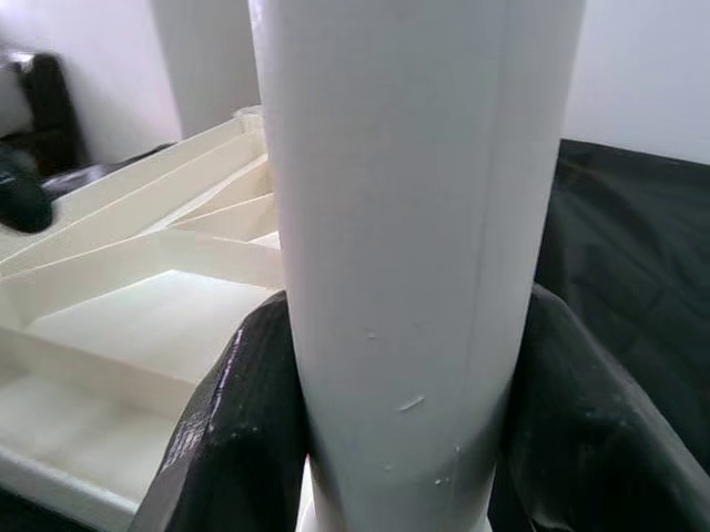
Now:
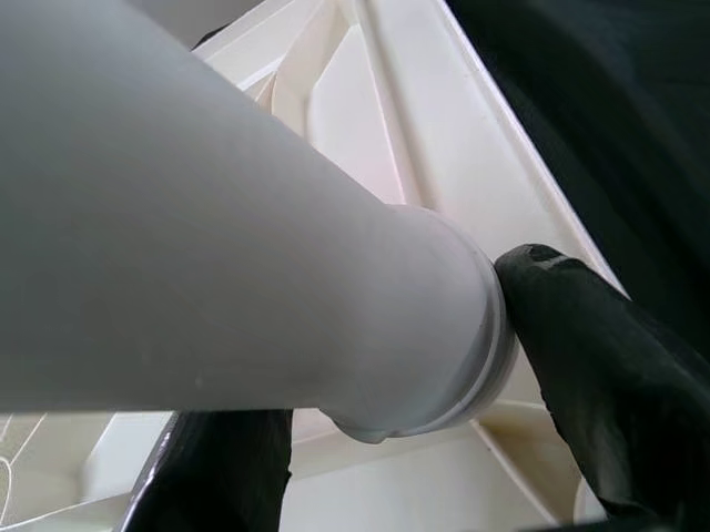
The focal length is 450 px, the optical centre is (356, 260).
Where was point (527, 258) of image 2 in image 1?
on the gripper
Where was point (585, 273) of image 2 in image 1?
on the gripper
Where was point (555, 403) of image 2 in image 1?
on the gripper
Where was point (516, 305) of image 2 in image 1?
on the gripper
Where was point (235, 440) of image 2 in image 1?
on the gripper
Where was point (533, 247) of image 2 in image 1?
on the gripper
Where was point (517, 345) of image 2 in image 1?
on the gripper
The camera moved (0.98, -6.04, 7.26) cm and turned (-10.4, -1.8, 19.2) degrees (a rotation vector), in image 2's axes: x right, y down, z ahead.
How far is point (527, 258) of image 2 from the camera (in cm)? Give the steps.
Match in image 1: it moves with the camera, so can't triangulate
Estimated depth ≈ 8.3 cm
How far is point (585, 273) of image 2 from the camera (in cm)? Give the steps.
Match in image 1: it moves with the camera, so can't triangulate
Estimated depth ≈ 7.2 cm
